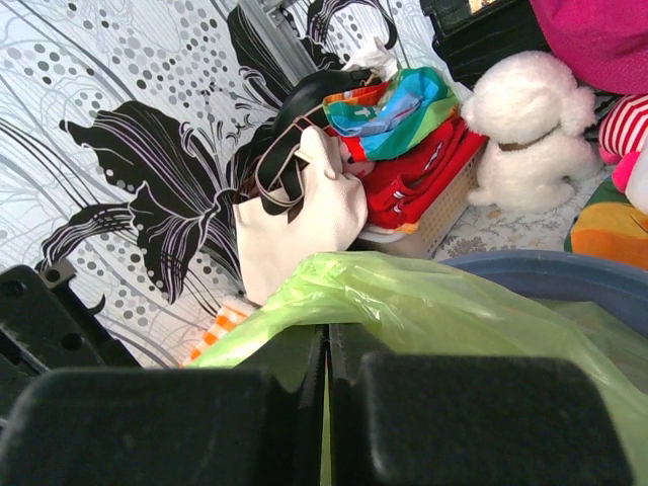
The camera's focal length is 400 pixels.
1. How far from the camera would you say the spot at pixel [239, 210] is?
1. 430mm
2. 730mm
2. 730mm
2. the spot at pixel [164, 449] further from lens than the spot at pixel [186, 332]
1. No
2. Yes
1. No
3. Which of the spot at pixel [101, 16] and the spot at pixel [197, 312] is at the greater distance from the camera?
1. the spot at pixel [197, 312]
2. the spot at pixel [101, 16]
1. the spot at pixel [197, 312]
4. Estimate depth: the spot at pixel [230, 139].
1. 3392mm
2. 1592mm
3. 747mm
3. 747mm
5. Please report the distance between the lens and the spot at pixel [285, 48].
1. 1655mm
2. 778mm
2. 778mm
